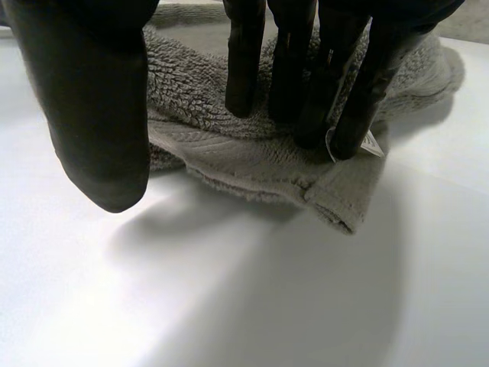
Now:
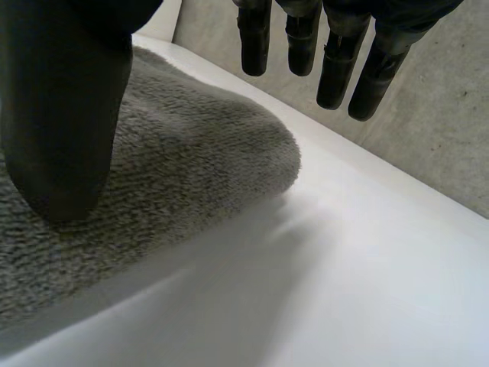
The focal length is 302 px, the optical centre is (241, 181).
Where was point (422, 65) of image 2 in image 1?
out of view
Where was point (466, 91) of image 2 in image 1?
out of view
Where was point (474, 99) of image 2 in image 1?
out of view
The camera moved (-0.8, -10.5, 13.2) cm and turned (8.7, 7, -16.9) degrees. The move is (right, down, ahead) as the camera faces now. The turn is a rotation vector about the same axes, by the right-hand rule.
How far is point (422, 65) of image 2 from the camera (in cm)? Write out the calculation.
In image 1: out of view, so can't triangulate
Depth by eye: about 50.0 cm
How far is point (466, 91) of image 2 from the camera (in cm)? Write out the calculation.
In image 1: out of view, so can't triangulate
Depth by eye: about 47.1 cm
